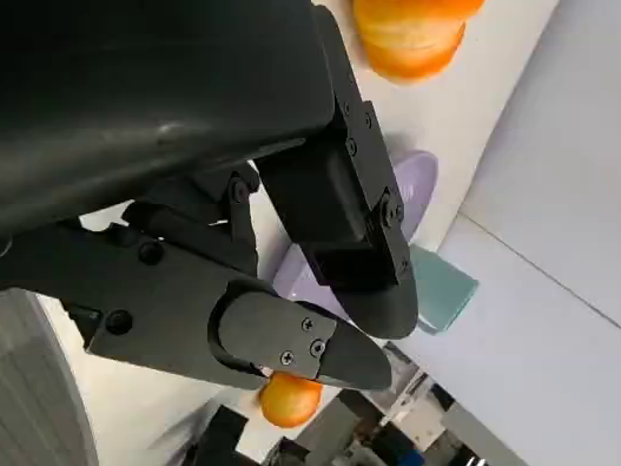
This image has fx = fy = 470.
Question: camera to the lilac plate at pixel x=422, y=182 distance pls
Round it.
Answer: Maybe 40 centimeters.

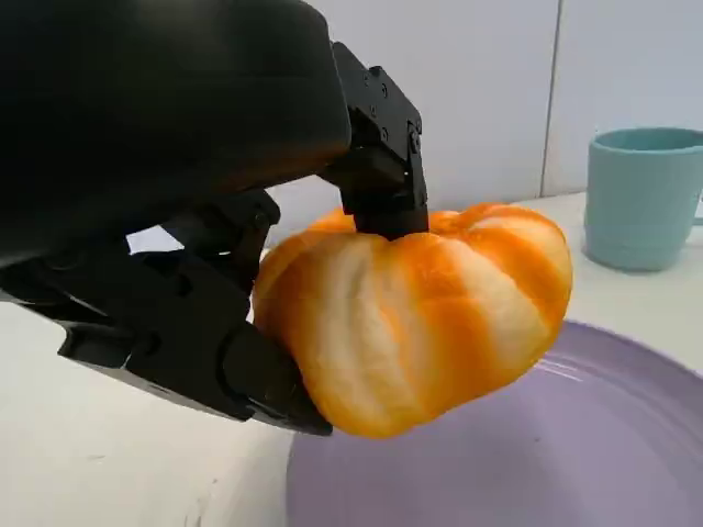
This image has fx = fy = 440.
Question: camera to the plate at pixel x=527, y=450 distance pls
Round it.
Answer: Maybe 21 centimeters.

